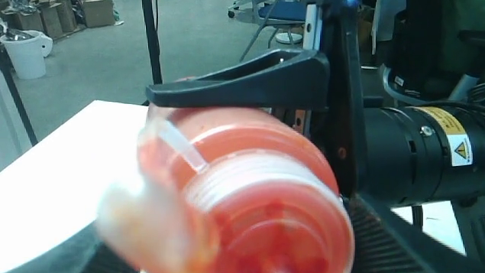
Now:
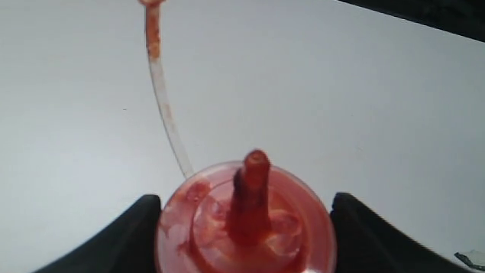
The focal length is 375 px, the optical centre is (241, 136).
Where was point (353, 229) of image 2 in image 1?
on the gripper
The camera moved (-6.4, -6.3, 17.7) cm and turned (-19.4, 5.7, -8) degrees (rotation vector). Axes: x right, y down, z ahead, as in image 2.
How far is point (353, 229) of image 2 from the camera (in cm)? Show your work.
In image 1: it moves with the camera, so can't triangulate
Depth by eye: about 9.7 cm
